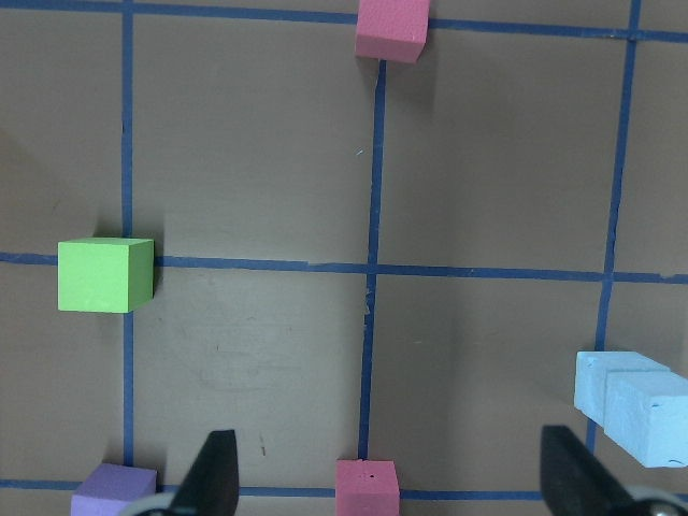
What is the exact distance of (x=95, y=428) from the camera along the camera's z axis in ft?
1.652

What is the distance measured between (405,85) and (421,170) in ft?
0.269

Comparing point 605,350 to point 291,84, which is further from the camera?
point 605,350

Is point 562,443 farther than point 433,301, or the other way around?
point 433,301

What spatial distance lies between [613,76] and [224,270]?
1.389 feet

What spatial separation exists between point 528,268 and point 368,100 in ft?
0.753

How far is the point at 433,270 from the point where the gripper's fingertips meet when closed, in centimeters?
34.9

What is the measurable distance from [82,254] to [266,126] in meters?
0.200

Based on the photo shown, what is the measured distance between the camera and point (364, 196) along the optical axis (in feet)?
1.600

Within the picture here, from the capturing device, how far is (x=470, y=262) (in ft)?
1.634

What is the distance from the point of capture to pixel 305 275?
494 mm

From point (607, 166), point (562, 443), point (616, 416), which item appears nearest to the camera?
point (562, 443)

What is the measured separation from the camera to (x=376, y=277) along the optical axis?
497 mm

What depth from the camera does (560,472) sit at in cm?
13.1

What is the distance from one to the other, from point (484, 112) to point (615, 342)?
10.66 inches

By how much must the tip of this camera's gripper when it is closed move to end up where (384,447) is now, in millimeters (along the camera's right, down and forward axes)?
(26, 137, 355)

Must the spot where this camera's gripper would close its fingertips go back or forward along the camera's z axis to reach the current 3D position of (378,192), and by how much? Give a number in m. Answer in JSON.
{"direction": "forward", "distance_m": 0.327}

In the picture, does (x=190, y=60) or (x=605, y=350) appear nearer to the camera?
(x=190, y=60)

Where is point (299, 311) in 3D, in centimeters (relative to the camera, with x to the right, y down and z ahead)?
(-4.7, 5.1, 49.8)

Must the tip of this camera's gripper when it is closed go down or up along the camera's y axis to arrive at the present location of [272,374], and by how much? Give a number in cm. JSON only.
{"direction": "down", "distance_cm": 5.8}

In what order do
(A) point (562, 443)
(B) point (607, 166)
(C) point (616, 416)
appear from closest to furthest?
(A) point (562, 443)
(C) point (616, 416)
(B) point (607, 166)

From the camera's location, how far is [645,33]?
1.570 ft

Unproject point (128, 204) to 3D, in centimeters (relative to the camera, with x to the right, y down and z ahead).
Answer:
(-21.1, -5.3, 48.1)

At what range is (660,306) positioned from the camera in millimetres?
510

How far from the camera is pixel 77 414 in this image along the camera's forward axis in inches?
19.74

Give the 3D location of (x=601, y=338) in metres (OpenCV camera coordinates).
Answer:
(0.261, 0.080, 0.511)

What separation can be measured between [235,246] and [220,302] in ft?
0.190
